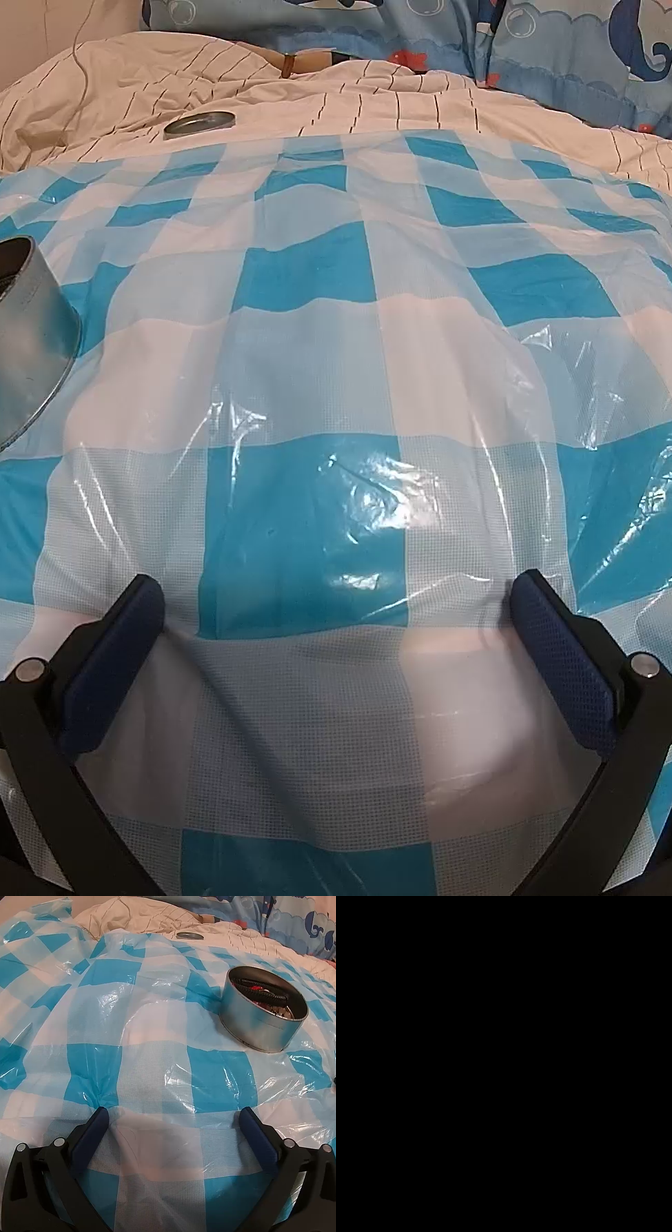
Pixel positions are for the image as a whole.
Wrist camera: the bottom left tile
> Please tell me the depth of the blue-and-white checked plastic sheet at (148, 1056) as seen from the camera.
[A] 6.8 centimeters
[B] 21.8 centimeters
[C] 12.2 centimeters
C
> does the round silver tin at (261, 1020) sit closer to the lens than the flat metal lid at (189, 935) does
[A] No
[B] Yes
B
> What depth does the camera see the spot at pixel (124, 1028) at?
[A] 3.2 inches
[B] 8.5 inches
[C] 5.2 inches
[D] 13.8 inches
C
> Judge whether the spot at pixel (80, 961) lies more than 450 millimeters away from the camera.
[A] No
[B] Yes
A
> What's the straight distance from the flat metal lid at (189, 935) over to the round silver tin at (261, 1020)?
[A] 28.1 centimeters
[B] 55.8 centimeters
B
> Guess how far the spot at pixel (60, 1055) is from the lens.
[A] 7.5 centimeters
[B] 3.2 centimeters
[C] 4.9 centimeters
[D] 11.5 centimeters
D
